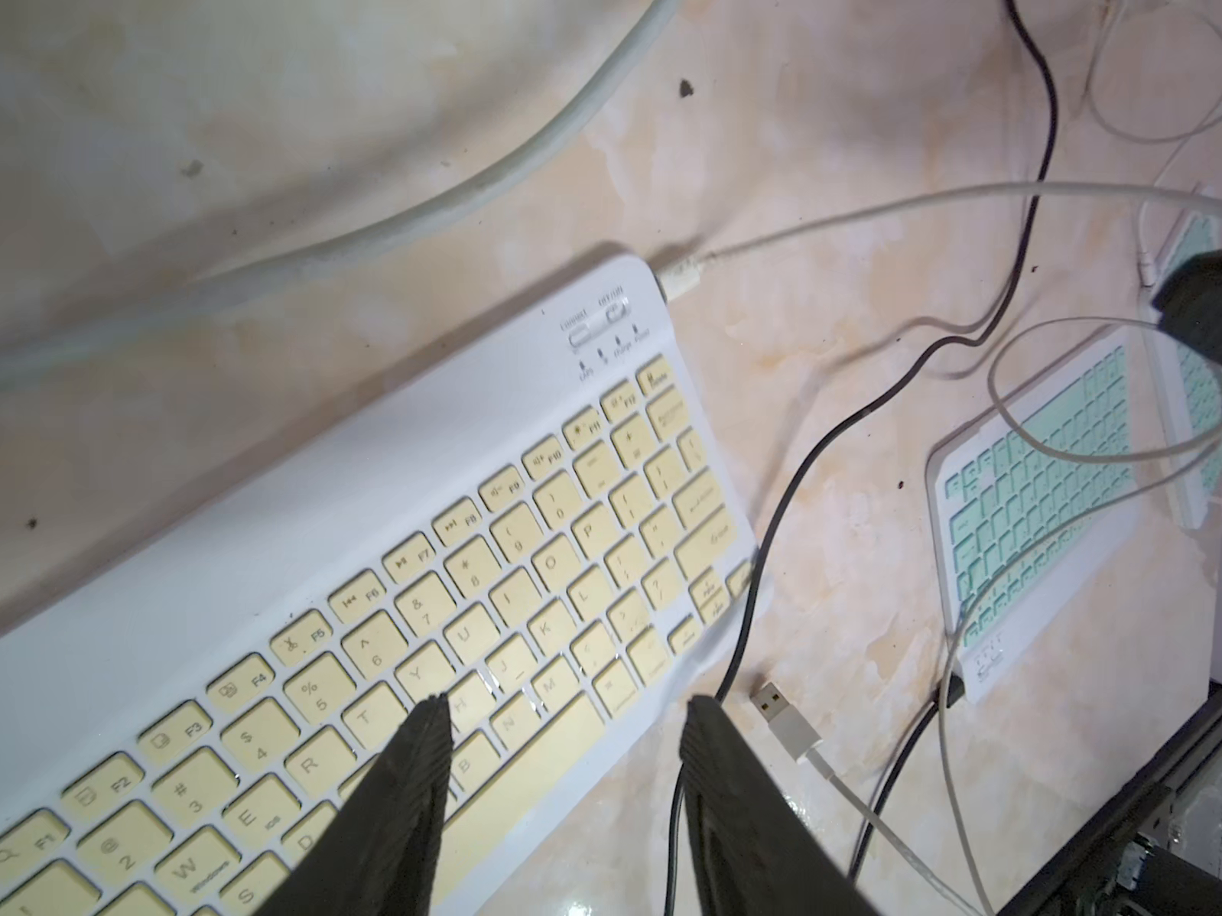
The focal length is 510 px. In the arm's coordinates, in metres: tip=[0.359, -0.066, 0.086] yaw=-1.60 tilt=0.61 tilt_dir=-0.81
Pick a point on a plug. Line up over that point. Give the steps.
Plug: at (791, 728)
Where the gripper would land: (459, 608)
Offset right in the image ~ 0.146 m
Offset up in the image ~ -0.074 m
Image right, in the arm's axes = (cos(yaw), sin(yaw)) = (cos(-1.60), sin(-1.60)) = (-0.029, -1.000)
Image up, in the arm's axes = (-sin(yaw), cos(yaw)) = (1.000, -0.029)
Move = offset right * image right + offset up * image up = 0.146 * (-0.029, -1.000) + (-0.074) * (1.000, -0.029) = (-0.078, -0.144) m
Goal = tip + move = (0.359, -0.066) + (-0.078, -0.144) = (0.281, -0.210) m
Length of the move = sqrt((-0.078)**2 + (-0.144)**2) = 0.164 m
Lined up already (within 0.02 m)? 0.164 >= 0.02, so no
